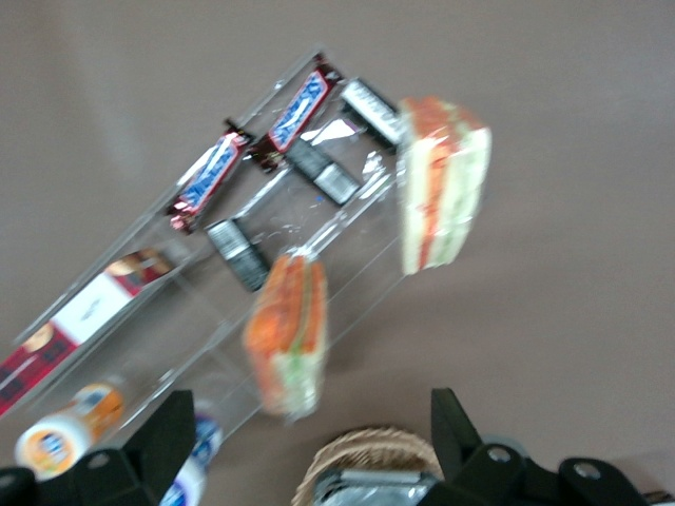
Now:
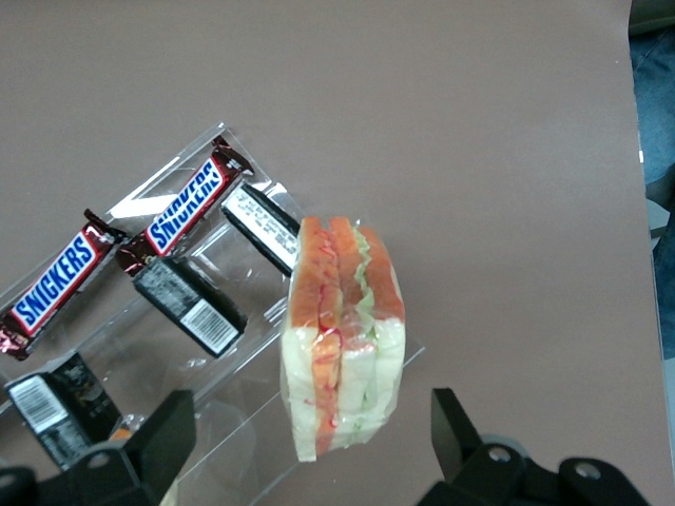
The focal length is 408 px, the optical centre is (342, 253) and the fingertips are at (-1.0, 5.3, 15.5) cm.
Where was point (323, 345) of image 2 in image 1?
[438, 150]
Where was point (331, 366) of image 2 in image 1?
[441, 167]
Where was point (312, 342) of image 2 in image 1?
[431, 148]
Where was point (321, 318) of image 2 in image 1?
[436, 133]
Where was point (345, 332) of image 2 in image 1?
[452, 139]
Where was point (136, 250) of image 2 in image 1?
[263, 148]
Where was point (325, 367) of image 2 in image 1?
[437, 171]
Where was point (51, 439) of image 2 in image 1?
[238, 262]
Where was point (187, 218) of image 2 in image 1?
[300, 121]
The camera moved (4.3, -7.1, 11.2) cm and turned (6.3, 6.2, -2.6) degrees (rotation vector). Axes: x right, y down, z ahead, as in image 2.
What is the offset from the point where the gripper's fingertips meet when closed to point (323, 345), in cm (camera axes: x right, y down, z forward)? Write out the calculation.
Same point in image 1: (438, 150)
Lens distortion: small
Corrected for the turn = (438, 150) rotated by (-6.3, -6.2, 2.6) degrees = (394, 201)
Shift in y = 201 − 345 = -144 px
Pixels from centre = 201 − 253 = -52 px
Depth = (focal length × move down − pixels from centre × move ahead) ÷ shift = (408 × (-7.1) − (-52) × 11.2) ÷ (-144) = (-2896.8 − (-582.4)) ÷ (-144) = -2314.4 ÷ (-144) = 16.1 cm
Right of the camera = (x − centre x) × depth ÷ focal length = (323 − 342) × 16.1 ÷ 408 = -0.7 cm
Down from the camera = (y − centre y) × depth ÷ focal length = (345 − 253) × 16.1 ÷ 408 = 3.6 cm
From the fingertips = (right, down, depth) − fingertips = (-0.7, 3.6, 16.1) − (-1.0, 5.3, 15.5) = (0.3, -1.7, 0.6) cm
Between the fingers? maybe
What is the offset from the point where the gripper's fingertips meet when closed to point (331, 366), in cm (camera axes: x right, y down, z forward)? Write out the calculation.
Same point in image 1: (441, 167)
Lens distortion: small
Corrected for the turn = (441, 167) rotated by (-6.3, -6.2, 2.6) degrees = (397, 218)
Shift in y = 218 − 366 = -148 px
Pixels from centre = 218 − 253 = -35 px
Depth = (focal length × move down − pixels from centre × move ahead) ÷ shift = (408 × (-7.1) − (-35) × 11.2) ÷ (-148) = (-2896.8 − (-392)) ÷ (-148) = -2504.8 ÷ (-148) = 16.9 cm
Right of the camera = (x − centre x) × depth ÷ focal length = (331 − 342) × 16.9 ÷ 408 = -0.5 cm
Down from the camera = (y − centre y) × depth ÷ focal length = (366 − 253) × 16.9 ÷ 408 = 4.7 cm
From the fingertips = (right, down, depth) − fingertips = (-0.5, 4.7, 16.9) − (-1.0, 5.3, 15.5) = (0.5, -0.6, 1.4) cm
Between the fingers? no
